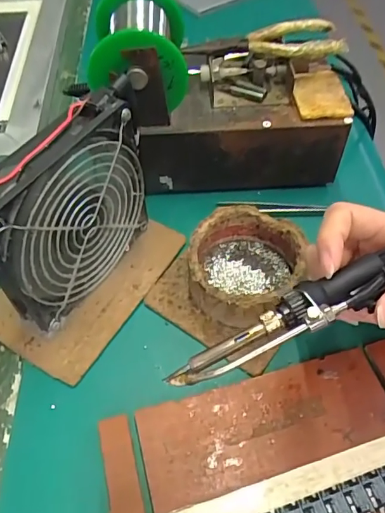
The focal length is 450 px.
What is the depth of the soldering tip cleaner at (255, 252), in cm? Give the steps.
Edge pixels: (187, 256), (305, 256)
Physical size ≈ 8.5 cm
Apparent size = 305 - 187 = 118 px
Depth = focal length · physical size / apparent size = 450 · 8.5 / 118 = 32.4 cm
